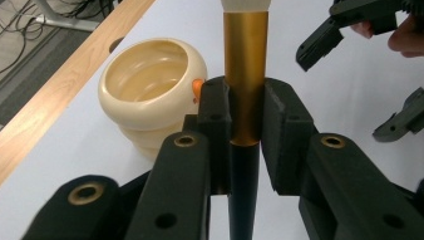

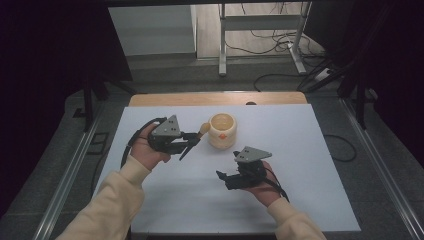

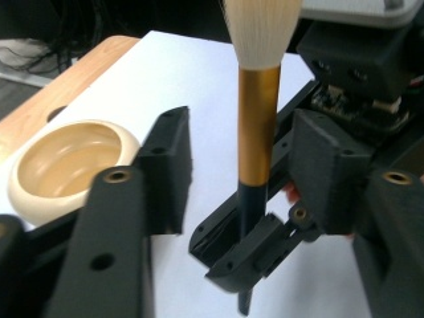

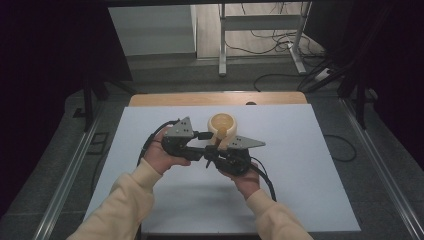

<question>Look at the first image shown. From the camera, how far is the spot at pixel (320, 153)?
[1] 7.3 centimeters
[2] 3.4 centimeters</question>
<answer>[1] 7.3 centimeters</answer>
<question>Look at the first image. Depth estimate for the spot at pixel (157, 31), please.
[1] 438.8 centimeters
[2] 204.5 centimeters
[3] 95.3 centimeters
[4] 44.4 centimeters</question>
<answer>[4] 44.4 centimeters</answer>
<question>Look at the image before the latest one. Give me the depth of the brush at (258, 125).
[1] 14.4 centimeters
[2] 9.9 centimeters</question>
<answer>[2] 9.9 centimeters</answer>
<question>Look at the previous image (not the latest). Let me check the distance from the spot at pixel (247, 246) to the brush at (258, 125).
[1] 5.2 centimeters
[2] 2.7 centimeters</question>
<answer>[1] 5.2 centimeters</answer>
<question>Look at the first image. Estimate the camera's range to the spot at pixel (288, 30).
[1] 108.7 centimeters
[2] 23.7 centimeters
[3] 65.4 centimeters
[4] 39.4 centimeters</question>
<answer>[4] 39.4 centimeters</answer>
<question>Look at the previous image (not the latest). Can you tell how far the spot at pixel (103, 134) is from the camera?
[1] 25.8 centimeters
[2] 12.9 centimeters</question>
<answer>[1] 25.8 centimeters</answer>
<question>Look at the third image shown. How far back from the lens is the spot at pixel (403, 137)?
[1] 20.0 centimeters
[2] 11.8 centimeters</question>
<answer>[2] 11.8 centimeters</answer>
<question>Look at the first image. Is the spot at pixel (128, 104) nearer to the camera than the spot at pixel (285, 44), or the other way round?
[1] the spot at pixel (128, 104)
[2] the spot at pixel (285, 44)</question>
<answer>[1] the spot at pixel (128, 104)</answer>
